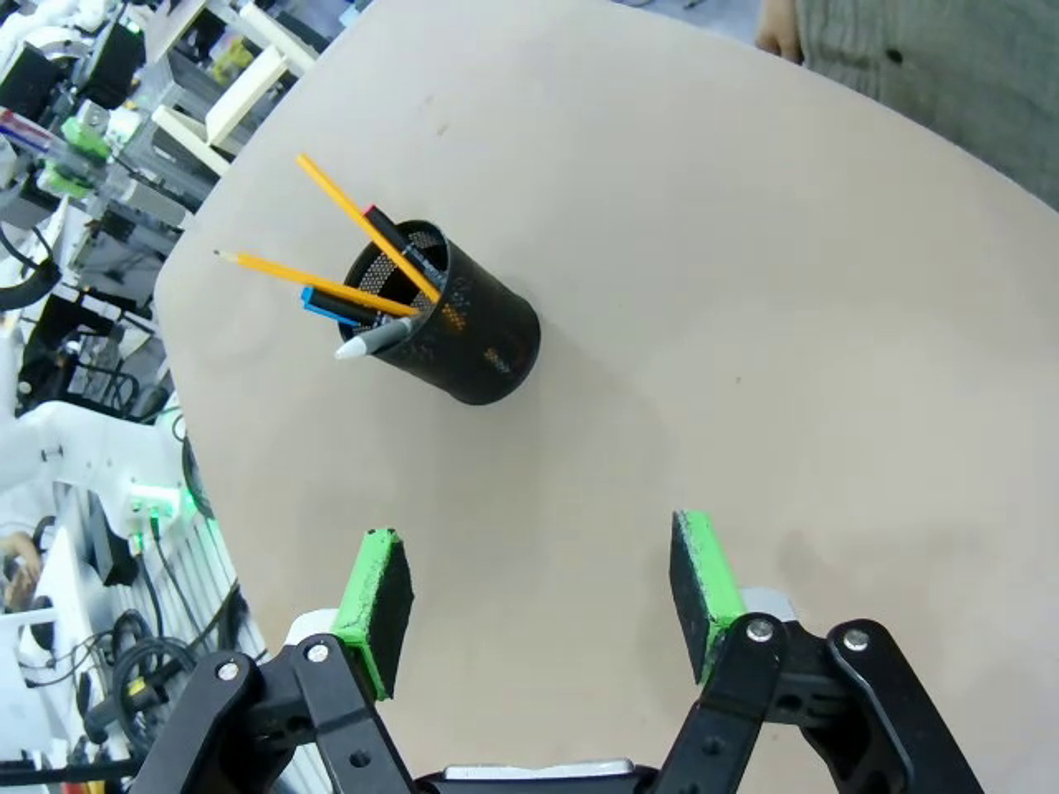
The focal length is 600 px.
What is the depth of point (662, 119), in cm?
37.9
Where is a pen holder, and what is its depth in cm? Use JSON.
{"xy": [472, 346], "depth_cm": 33.1}
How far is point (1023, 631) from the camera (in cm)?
20.1
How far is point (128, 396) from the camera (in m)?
2.38
